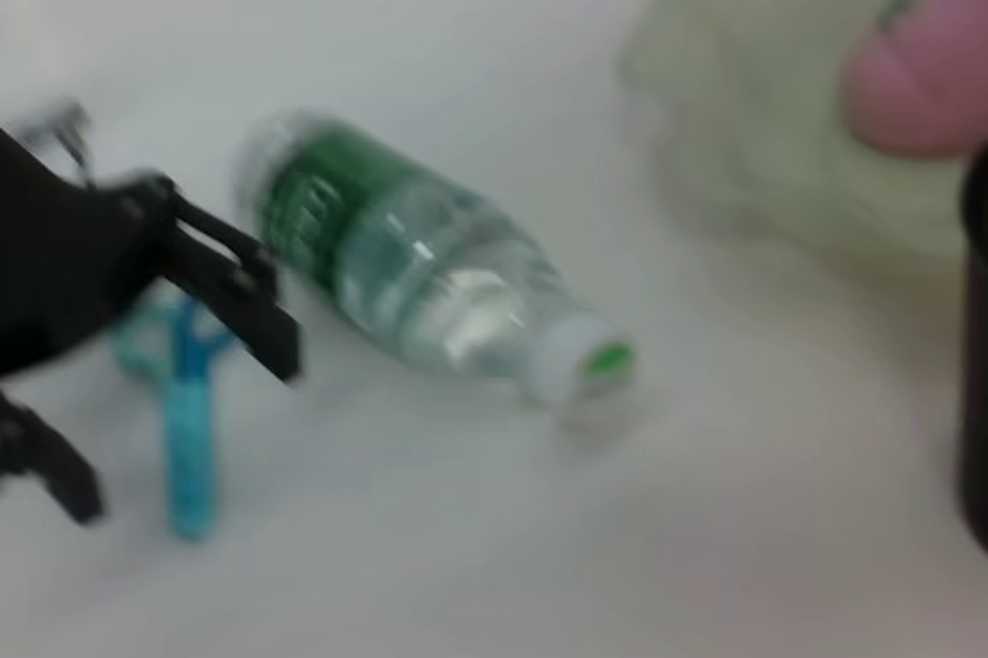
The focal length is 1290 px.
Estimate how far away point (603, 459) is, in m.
0.402
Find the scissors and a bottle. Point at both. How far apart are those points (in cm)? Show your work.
Scissors: pixel (185, 455), depth ≈ 44.8 cm
Bottle: pixel (431, 264), depth ≈ 41.8 cm
Gap across the image ≈ 10.5 cm
Depth gap = 44.8 - 41.8 = 3.0 cm
Total distance = √(gap across the image² + depth gap²) = √(10.5² + 3.0²) = 10.9 cm
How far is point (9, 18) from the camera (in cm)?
79.3
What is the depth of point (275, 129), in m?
0.500
